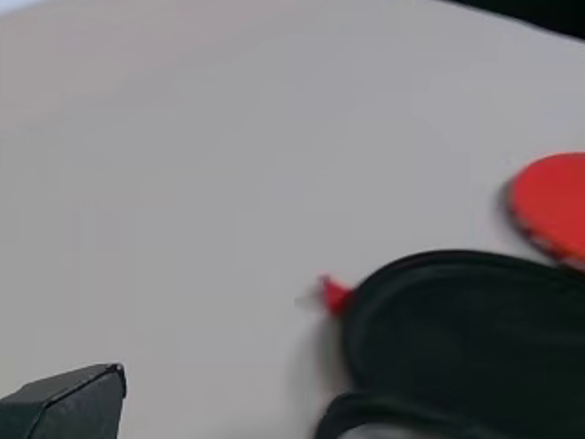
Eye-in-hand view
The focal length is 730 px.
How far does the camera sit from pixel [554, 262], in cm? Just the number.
38.2

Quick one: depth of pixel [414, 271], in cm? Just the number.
34.8

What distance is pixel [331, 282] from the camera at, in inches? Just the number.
13.5

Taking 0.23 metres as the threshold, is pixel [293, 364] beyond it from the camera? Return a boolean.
true

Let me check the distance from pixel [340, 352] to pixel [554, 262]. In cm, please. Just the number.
14.6

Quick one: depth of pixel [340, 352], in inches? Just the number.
11.9

